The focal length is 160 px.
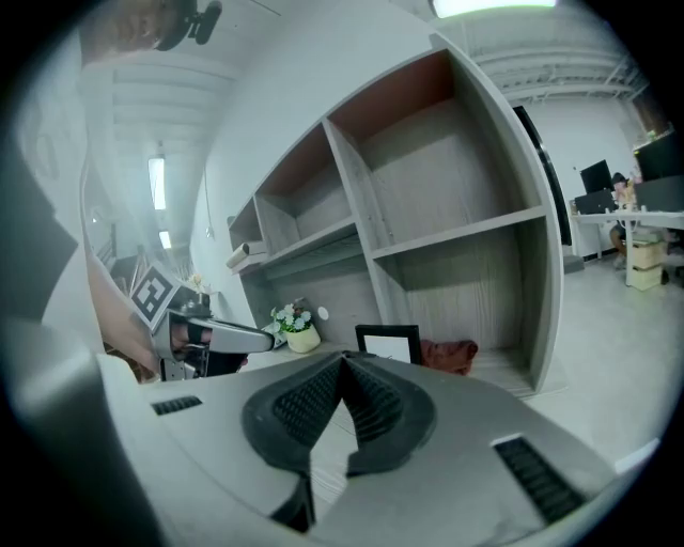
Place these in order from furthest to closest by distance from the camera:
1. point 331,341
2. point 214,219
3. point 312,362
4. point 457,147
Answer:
point 214,219 → point 331,341 → point 457,147 → point 312,362

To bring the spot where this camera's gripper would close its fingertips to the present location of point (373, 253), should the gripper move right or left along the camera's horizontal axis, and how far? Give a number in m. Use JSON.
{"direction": "right", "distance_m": 0.058}

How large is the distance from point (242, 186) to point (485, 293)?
116.4cm

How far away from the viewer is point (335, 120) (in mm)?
246

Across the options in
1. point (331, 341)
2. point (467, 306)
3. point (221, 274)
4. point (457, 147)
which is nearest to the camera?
point (457, 147)

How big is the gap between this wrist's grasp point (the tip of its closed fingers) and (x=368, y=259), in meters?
0.173

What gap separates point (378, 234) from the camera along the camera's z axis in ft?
0.951

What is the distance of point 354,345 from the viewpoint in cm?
49.7

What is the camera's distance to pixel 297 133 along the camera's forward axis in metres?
0.471

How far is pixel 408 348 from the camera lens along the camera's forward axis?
9.02 inches

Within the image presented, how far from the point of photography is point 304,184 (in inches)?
18.70

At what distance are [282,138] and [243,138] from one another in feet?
1.595

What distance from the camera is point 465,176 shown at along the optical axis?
0.774 ft

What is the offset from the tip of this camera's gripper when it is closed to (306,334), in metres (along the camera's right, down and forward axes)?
(-0.117, 0.176, 0.429)

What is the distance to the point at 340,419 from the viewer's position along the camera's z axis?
0.237 meters

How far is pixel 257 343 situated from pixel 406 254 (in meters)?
0.328

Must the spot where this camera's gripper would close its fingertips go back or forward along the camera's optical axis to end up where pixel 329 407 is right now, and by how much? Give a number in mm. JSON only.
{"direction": "back", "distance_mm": 23}

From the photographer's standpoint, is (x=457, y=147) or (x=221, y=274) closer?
(x=457, y=147)

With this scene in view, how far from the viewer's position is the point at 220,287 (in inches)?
62.02

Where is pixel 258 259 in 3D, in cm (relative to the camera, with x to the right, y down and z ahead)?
(-26.7, -3.5, 48.2)

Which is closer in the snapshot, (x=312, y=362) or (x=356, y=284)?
(x=312, y=362)

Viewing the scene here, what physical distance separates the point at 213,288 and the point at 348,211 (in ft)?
7.842

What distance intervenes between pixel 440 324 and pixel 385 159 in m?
0.399

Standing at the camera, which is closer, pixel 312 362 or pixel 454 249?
pixel 312 362

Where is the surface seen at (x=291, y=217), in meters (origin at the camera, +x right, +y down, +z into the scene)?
(-0.173, -0.182, 0.528)

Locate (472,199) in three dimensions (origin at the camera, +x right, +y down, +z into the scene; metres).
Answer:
(0.248, -0.133, 0.239)

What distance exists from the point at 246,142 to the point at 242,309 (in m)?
1.226
